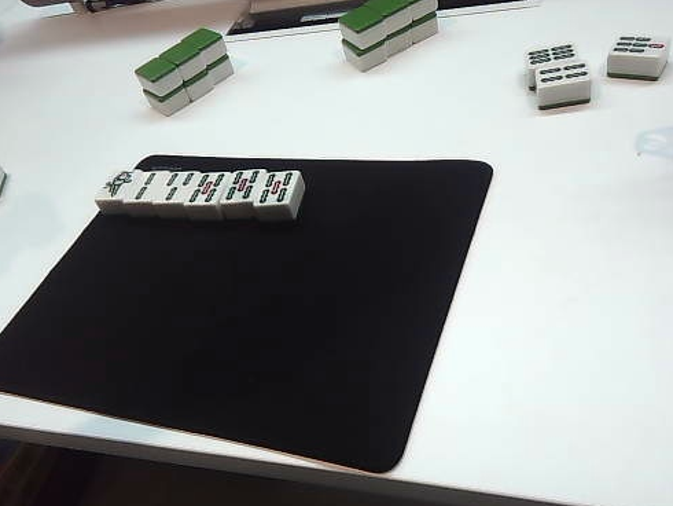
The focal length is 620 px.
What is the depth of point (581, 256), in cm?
43.6
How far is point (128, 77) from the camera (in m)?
0.79
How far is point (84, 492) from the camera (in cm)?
138.8
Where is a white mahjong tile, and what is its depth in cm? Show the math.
Location: (279, 202)
Opposite edges: (258, 195), (302, 195)
Apparent span = 302 - 258 = 44 px
Actual span ≈ 3.7 cm
Distance = focal length · actual span / apparent span = 620 · 3.7 / 44 = 52.1 cm
